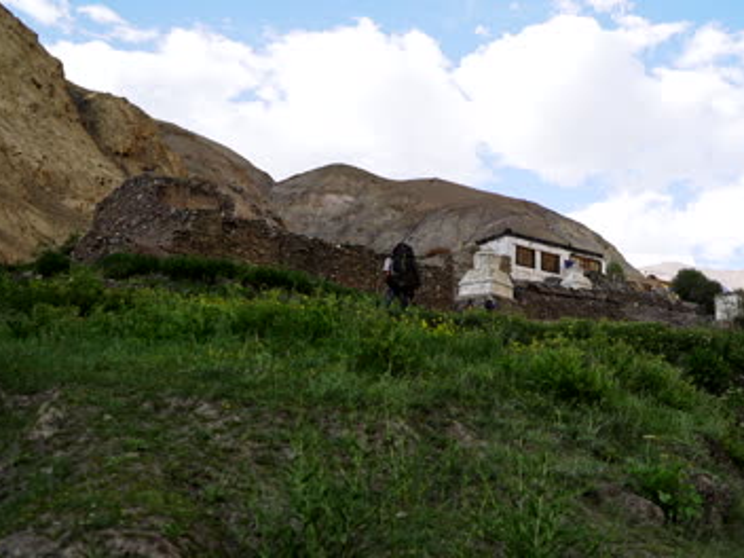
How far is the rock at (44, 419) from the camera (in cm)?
417.2
